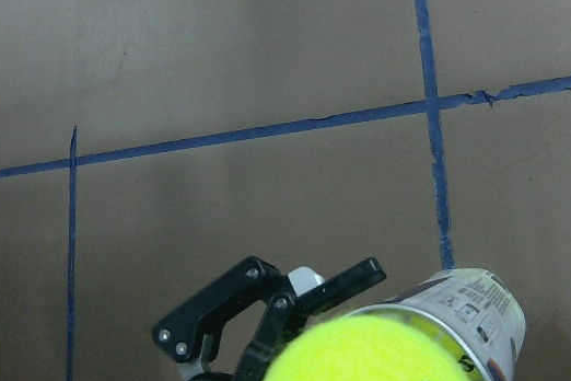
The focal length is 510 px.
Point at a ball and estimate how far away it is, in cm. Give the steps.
Position in the image: (358, 370)
Edges: (267, 371), (462, 371)
Size in pixels = 462 - 267 = 195 px
Actual size: about 5.2 cm
Depth = focal length * actual size / size in pixels = 510 * 5.2 / 195 = 13.6 cm
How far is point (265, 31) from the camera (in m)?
0.479
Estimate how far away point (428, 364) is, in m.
0.129
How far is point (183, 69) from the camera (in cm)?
51.4
